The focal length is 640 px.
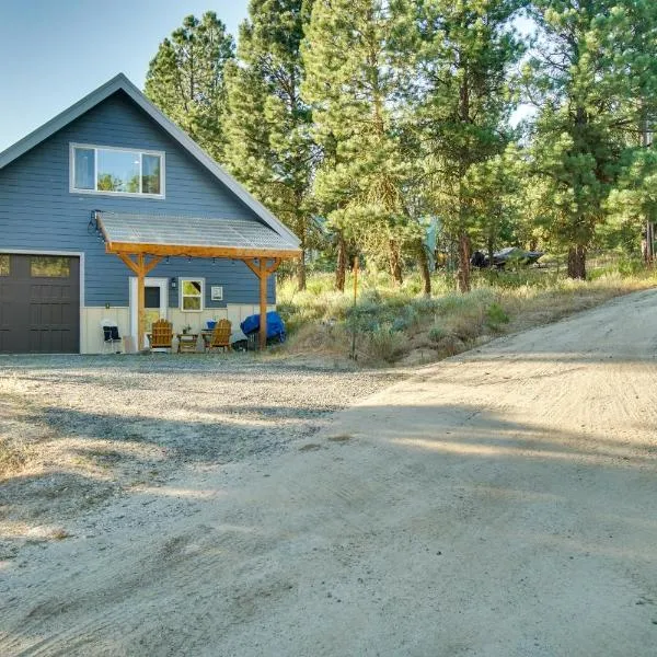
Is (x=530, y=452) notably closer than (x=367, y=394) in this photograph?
Yes

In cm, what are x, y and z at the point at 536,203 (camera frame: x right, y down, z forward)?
(603, -364, 1852)

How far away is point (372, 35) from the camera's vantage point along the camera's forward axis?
20.4m

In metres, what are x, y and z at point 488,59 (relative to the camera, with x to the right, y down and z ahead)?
(4.75, -7.96, 18.88)

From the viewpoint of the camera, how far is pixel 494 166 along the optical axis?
18.0 m

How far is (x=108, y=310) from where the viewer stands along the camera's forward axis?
17.4 metres

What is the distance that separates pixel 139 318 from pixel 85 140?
5.21m

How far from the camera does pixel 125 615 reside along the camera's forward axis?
3.16 metres

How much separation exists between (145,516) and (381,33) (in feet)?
62.2

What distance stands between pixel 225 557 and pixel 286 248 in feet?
44.5

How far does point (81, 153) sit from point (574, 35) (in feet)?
46.7

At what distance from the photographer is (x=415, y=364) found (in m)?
11.6

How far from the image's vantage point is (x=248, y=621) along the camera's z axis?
10.1ft

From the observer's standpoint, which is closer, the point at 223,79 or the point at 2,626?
the point at 2,626

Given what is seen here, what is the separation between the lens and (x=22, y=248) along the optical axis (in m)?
16.4

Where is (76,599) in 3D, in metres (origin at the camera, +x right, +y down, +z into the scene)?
(-1.33, 1.42, 3.35)

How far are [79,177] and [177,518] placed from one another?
48.7ft

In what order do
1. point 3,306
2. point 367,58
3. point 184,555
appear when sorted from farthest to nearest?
point 367,58
point 3,306
point 184,555

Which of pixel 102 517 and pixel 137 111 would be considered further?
pixel 137 111

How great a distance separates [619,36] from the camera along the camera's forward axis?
17000mm

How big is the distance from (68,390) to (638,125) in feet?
56.4

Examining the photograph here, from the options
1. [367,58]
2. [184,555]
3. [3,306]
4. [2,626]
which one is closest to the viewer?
[2,626]

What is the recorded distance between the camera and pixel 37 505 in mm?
4789
